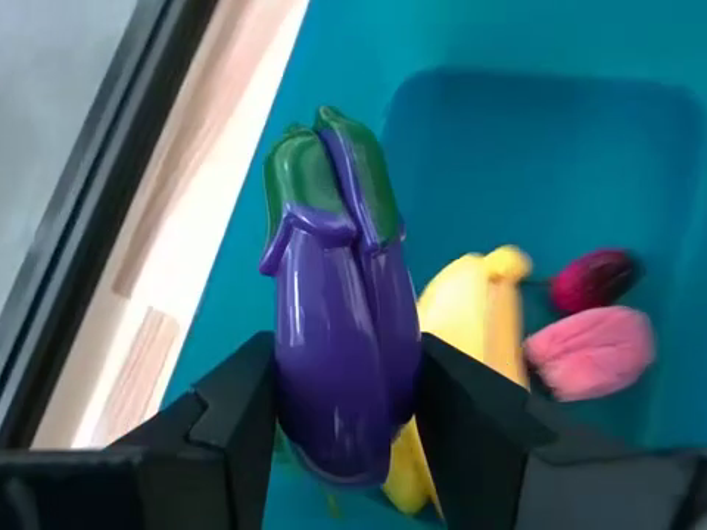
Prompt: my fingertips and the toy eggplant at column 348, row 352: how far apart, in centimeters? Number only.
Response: 2.9

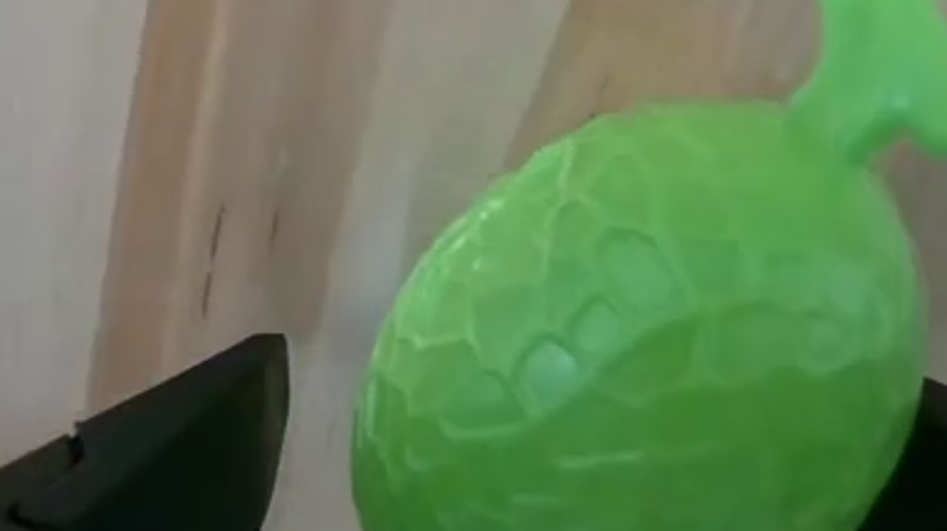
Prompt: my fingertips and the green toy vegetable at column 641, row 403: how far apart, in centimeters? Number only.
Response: 4.2

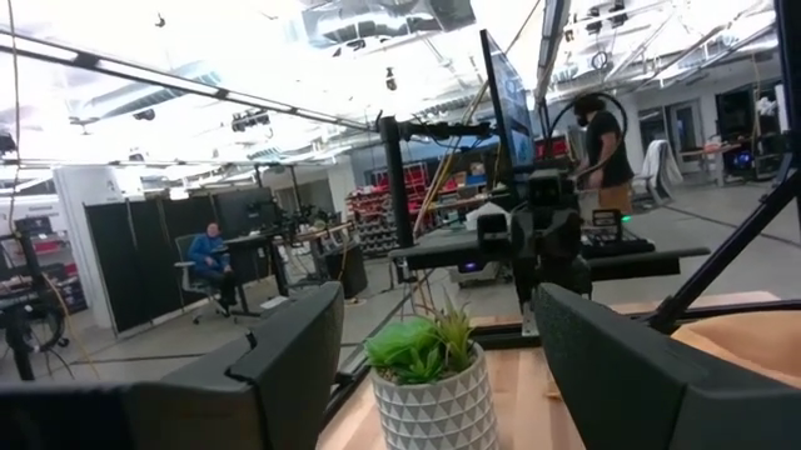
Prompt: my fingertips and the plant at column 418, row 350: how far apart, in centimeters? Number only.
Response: 37.7

